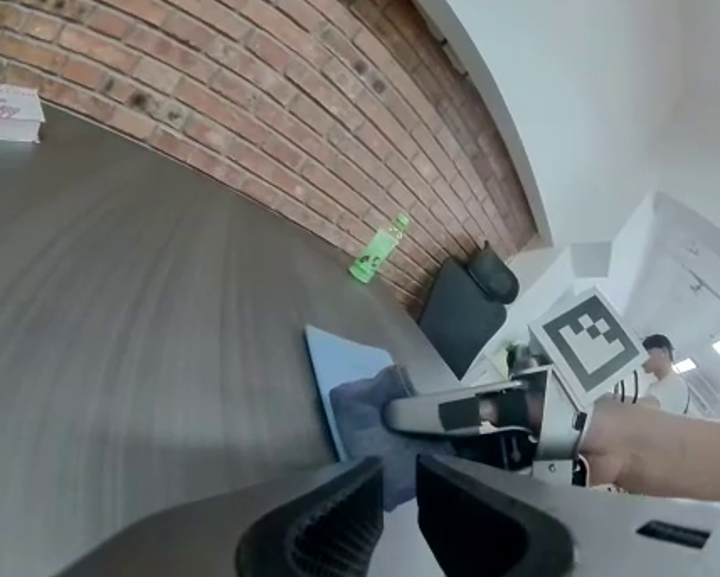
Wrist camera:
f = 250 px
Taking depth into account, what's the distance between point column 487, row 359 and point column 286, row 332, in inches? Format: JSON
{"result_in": 51.4}

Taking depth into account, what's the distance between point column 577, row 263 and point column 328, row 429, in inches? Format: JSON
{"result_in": 63.3}

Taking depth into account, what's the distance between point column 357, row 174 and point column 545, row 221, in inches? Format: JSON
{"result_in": 34.2}

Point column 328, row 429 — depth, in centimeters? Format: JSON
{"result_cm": 21.4}

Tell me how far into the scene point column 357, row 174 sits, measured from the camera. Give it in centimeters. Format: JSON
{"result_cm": 73.1}

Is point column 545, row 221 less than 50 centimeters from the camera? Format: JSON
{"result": false}

